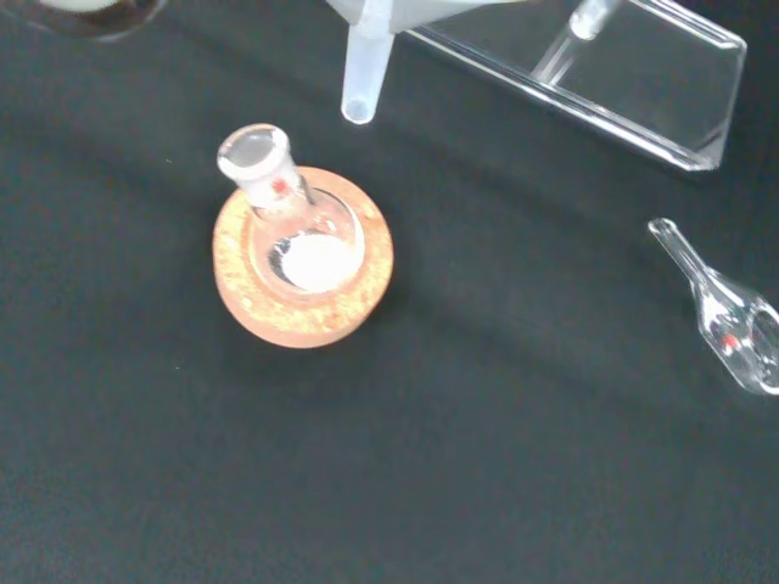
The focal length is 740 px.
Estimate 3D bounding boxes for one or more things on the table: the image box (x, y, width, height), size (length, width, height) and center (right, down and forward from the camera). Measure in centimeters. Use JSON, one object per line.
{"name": "clear glass adapter", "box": [218, 124, 147, 177], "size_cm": [6.2, 5.0, 8.1], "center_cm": [-3.8, -3.2, 32.0]}

